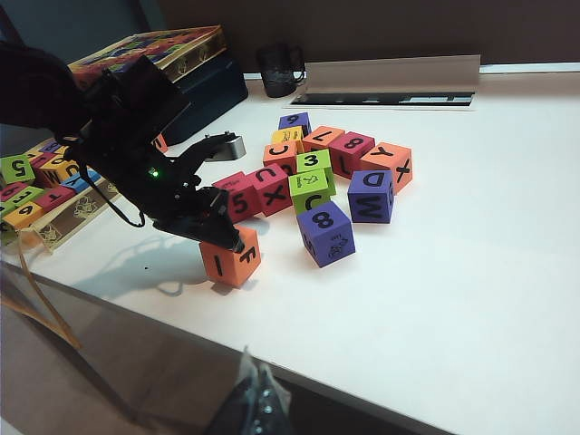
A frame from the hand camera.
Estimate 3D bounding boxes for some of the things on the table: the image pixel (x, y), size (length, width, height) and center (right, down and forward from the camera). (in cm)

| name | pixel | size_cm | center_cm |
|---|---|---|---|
| purple letter block | [326, 231] | [5.6, 4.9, 5.0] | [4.3, 2.5, 50.0] |

